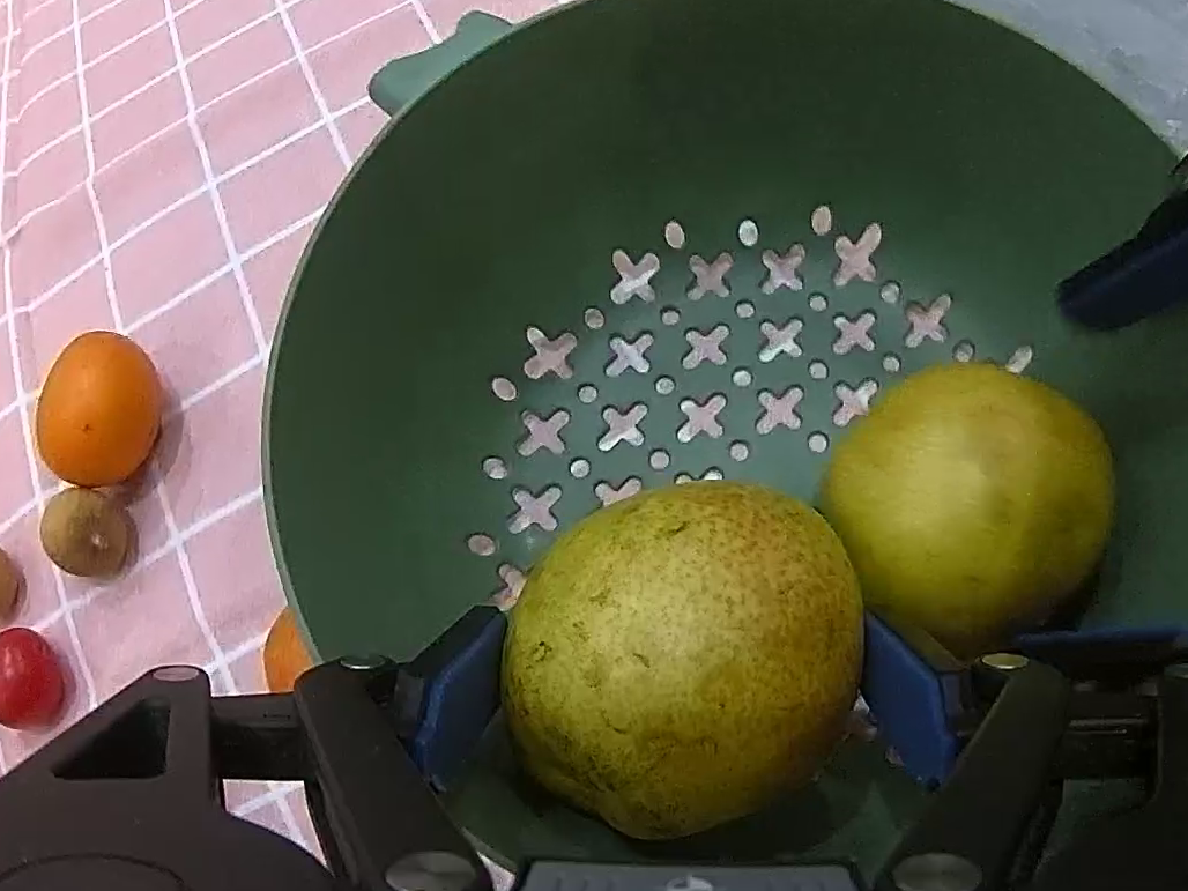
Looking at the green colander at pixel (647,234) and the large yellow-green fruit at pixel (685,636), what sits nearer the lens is the large yellow-green fruit.
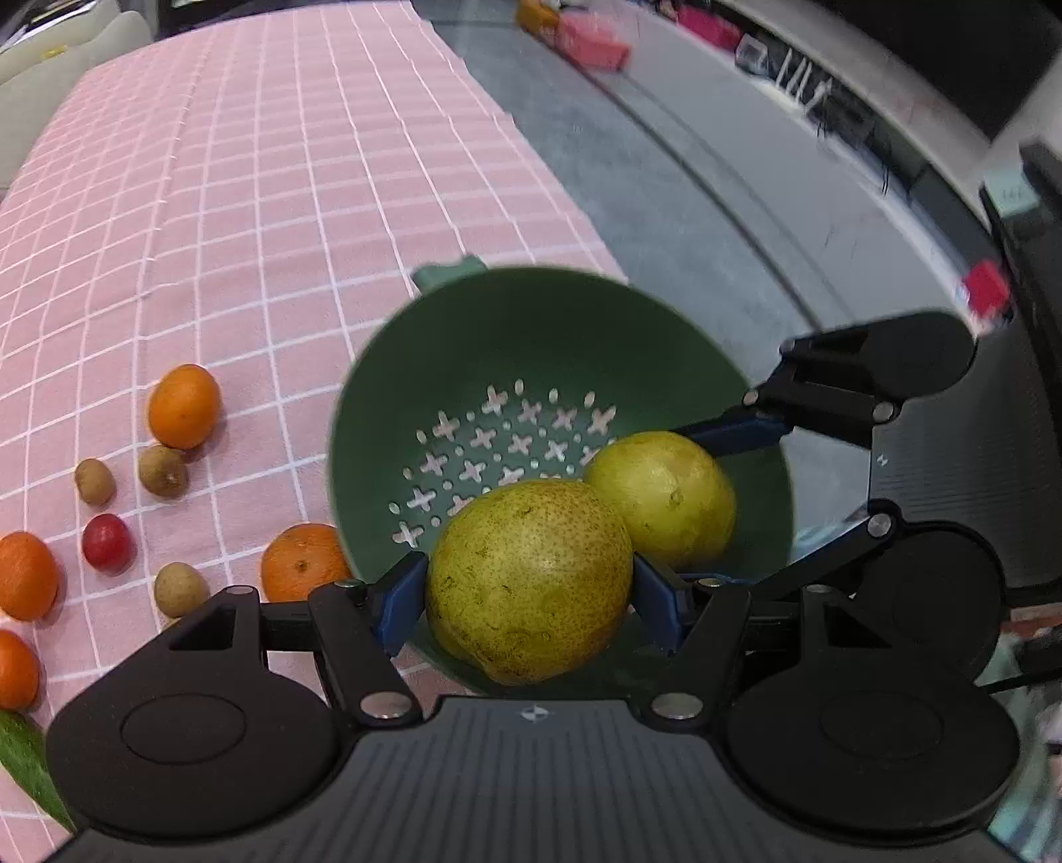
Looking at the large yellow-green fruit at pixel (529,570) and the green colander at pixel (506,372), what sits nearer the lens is the large yellow-green fruit.
